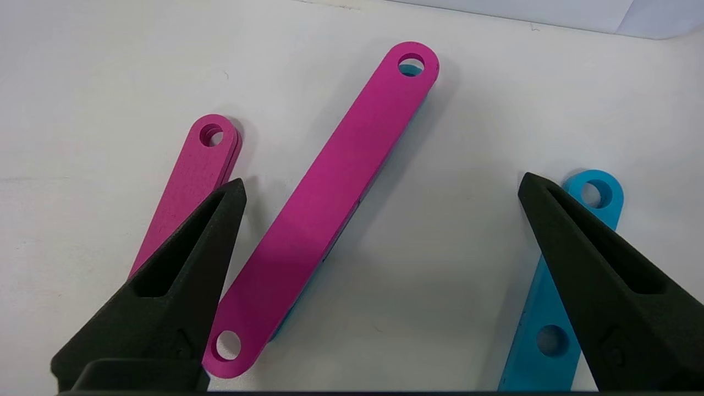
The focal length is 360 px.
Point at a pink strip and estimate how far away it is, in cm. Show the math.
Pixel: (330, 203)
Edge pixels: (293, 192), (344, 226)
Span in pixels = sqrt((344 - 293)^2 + (226 - 192)^2) = 61 px
Physical span ≈ 2.1 cm
Distance from the camera = focal length * physical span / span in pixels = 360 * 2.1 / 61 = 12.4 cm
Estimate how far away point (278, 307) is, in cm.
11.3
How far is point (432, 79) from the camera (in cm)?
12.5
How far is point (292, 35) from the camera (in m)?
0.146
